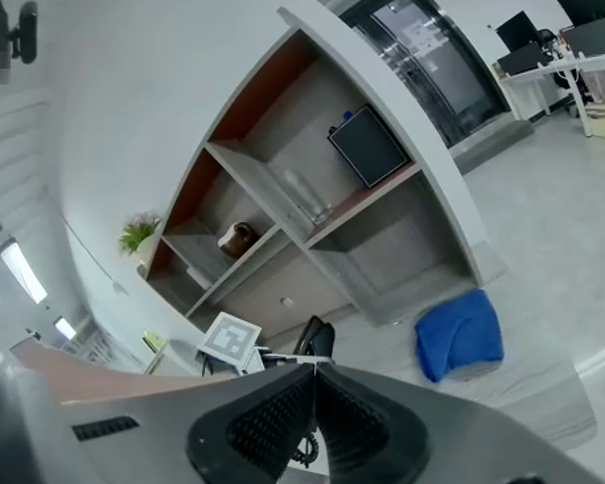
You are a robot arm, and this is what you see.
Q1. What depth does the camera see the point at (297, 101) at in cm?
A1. 38.5 cm

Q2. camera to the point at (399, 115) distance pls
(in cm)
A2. 35.3 cm

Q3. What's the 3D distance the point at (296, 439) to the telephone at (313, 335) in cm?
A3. 23.7 cm

